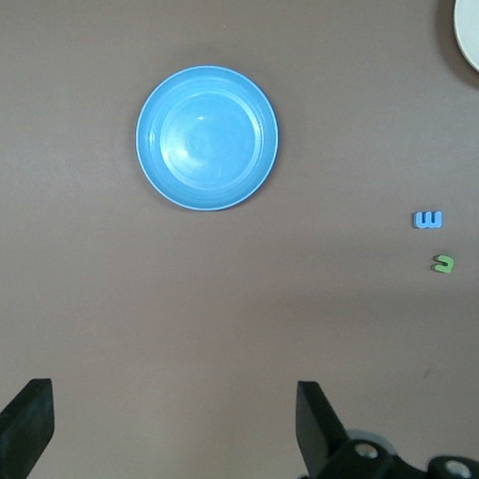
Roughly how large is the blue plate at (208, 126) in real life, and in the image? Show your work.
Actual span ≈ 19.9 cm
Edge pixels: (207, 66), (207, 210)
Apparent span = 210 − 66 = 144 px
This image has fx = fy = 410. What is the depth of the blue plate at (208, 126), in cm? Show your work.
Depth = focal length × actual span ÷ apparent span = 410 × 19.9 ÷ 144 = 56.7 cm
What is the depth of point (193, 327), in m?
0.639
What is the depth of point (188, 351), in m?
0.644
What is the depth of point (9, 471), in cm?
11.9
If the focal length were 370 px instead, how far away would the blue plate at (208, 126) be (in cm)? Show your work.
Depth = focal length × actual span ÷ apparent span = 370 × 19.9 ÷ 144 = 51.1 cm
